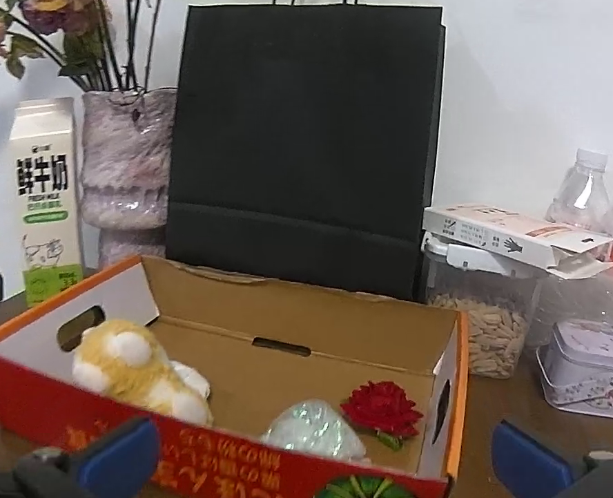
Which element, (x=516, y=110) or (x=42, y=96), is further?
(x=42, y=96)

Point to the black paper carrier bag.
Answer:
(304, 133)

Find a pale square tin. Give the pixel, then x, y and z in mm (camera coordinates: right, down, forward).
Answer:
(600, 369), at (253, 99, 380)

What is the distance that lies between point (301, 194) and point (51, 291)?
0.307 meters

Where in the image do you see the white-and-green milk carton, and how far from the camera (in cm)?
(47, 203), 50.1 cm

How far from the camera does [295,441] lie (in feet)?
0.870

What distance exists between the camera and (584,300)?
0.452m

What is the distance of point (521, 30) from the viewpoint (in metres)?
0.455

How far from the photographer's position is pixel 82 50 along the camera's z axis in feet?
1.573

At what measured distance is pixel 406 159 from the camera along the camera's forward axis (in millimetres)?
410

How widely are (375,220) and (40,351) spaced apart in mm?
297

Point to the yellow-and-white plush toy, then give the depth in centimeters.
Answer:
[141,369], 28.6 centimeters

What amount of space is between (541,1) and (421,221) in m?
0.272

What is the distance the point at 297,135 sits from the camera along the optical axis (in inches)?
17.48

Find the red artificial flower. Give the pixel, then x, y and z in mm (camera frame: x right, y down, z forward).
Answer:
[384, 403], at (55, 110, 352)

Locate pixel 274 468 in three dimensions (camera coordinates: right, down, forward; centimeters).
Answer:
(-1.7, 11.2, 24.6)

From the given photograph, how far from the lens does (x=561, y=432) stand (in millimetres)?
366

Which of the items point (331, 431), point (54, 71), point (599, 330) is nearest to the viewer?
point (331, 431)

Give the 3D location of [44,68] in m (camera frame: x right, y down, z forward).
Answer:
(-0.378, -0.268, 0.642)

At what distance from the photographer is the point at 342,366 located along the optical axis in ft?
1.502

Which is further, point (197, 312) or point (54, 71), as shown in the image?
point (54, 71)

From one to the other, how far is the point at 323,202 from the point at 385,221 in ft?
0.189
